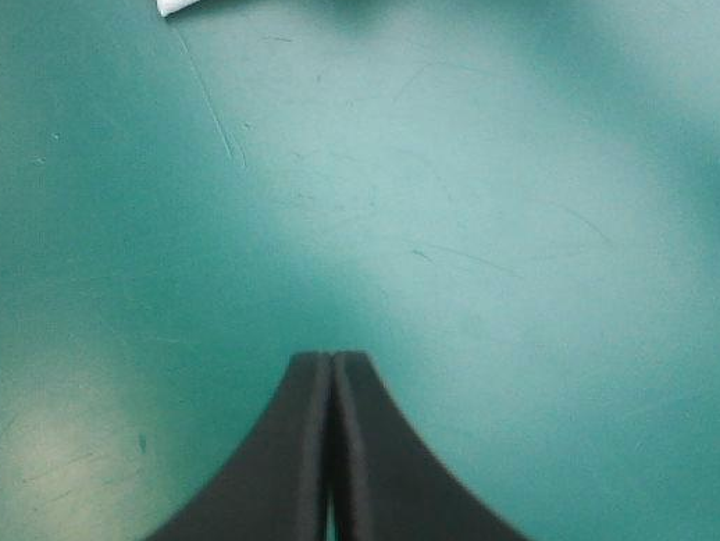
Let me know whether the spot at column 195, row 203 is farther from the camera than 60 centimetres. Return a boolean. False
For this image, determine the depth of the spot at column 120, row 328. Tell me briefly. 31 centimetres from the camera.
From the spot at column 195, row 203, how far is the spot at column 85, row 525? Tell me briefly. Straight line: 15 centimetres.
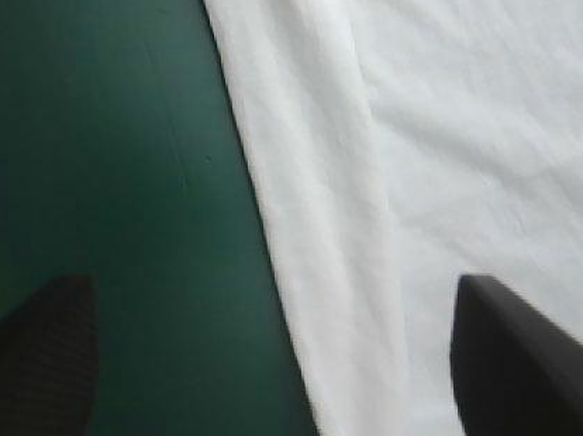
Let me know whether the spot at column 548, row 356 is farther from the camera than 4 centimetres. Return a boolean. True
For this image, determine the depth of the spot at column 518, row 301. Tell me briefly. 11 centimetres from the camera.
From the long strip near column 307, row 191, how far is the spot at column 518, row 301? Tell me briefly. Straight line: 19 centimetres.
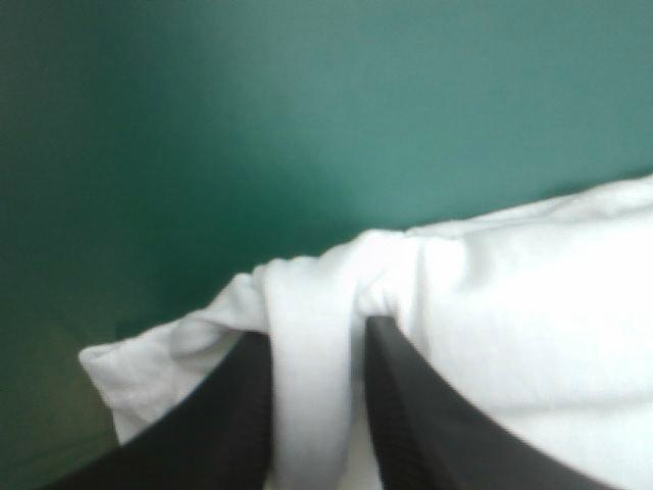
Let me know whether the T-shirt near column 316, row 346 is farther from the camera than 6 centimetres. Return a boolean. True
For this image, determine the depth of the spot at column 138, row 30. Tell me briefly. 14 centimetres from the camera.
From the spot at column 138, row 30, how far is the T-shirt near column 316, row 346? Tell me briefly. Straight line: 10 centimetres.
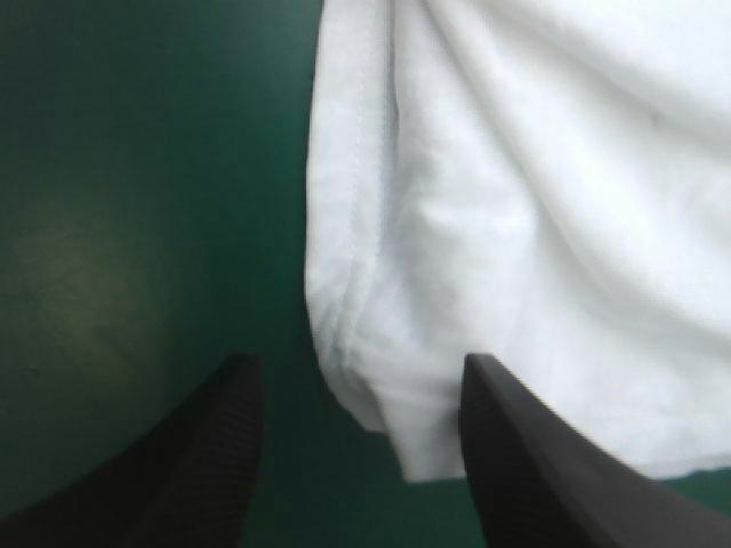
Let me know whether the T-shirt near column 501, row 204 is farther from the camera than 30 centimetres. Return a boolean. False
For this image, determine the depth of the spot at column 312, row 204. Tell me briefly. 15 centimetres from the camera.
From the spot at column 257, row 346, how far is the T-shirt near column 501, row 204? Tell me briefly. Straight line: 8 centimetres.
